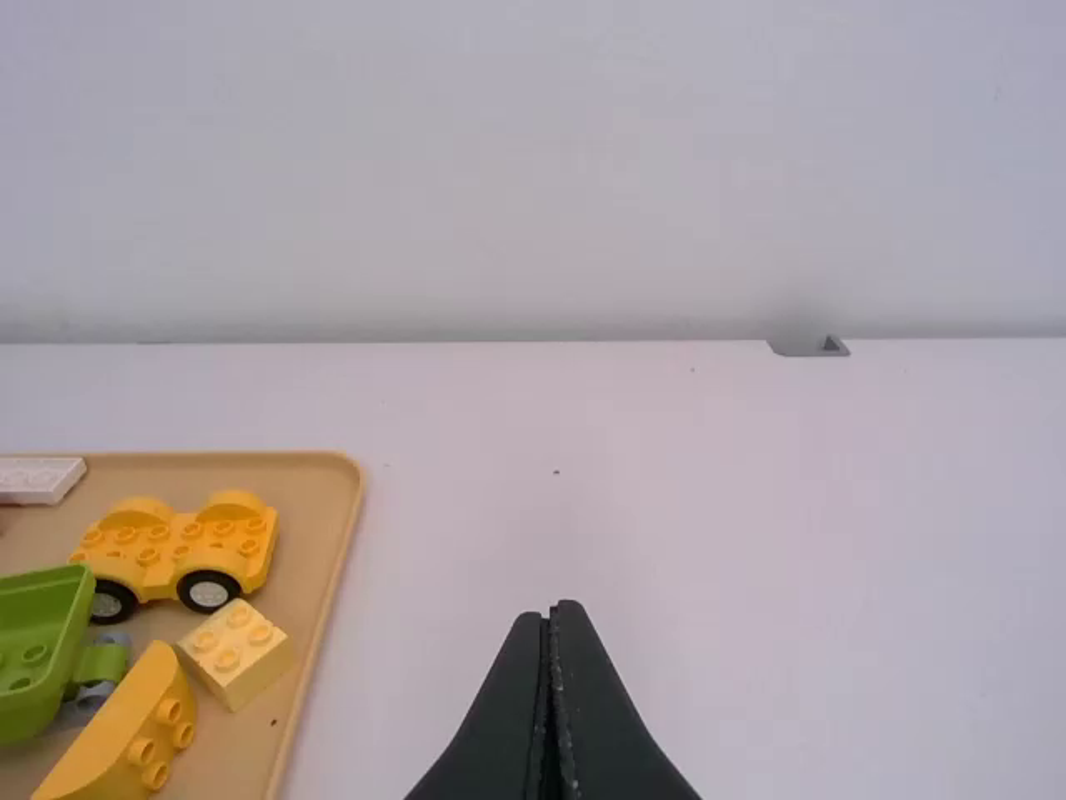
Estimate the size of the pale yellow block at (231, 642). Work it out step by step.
Real size ≈ 4.0 cm
Endpoints: (211, 617), (266, 685)
Apparent size = √((266 - 211)² + (685 - 617)²) = 87 px
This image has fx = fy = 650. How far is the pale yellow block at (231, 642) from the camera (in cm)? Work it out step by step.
Depth = focal length · real size / apparent size = 650 · 4.0 / 87 = 29.9 cm
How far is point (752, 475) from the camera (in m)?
0.416
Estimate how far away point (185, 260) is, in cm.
54.2
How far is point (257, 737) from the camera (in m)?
0.268
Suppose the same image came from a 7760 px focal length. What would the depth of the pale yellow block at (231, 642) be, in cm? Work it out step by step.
Depth = focal length · real size / apparent size = 7760 · 4.0 / 87 = 356.8 cm
